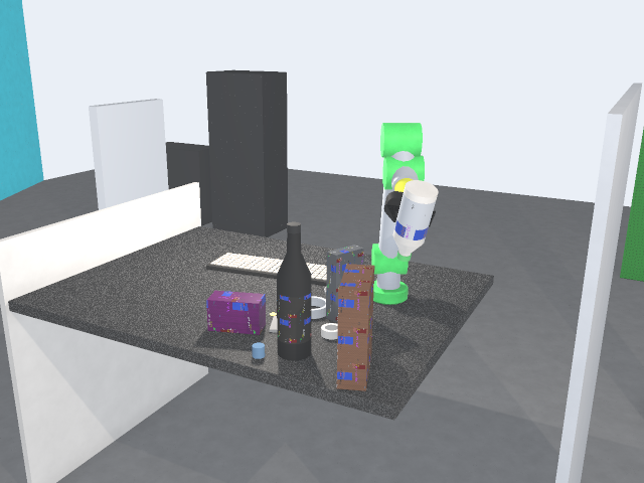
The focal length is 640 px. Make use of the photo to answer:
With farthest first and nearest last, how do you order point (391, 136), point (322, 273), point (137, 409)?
1. point (137, 409)
2. point (322, 273)
3. point (391, 136)

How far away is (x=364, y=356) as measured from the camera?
126.3 cm

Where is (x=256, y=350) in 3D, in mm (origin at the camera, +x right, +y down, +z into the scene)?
(-144, 240, 1406)

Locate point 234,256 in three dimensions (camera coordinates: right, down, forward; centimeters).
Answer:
(-27.6, 4.6, 203.4)

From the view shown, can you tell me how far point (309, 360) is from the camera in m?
1.406

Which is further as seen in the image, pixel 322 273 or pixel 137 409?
pixel 137 409

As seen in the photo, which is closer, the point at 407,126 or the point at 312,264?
the point at 407,126

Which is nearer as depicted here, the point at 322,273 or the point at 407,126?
the point at 407,126

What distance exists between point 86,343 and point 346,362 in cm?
105.5

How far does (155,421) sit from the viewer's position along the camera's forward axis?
2275 millimetres

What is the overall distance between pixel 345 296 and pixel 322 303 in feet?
1.490

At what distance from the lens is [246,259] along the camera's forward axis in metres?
2.000

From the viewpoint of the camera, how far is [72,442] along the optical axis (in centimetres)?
199.2

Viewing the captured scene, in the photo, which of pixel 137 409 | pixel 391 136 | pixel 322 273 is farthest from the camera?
pixel 137 409

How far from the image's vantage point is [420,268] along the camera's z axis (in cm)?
198.6

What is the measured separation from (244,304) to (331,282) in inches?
8.80

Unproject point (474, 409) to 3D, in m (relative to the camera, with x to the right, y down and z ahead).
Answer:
(0.564, 0.619, 2.369)

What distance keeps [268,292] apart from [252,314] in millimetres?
274

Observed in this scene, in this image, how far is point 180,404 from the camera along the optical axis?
2.383 m

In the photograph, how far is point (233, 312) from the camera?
151.8 centimetres

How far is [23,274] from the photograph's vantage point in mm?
1740

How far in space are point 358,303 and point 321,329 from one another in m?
0.310

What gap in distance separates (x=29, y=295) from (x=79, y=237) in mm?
232
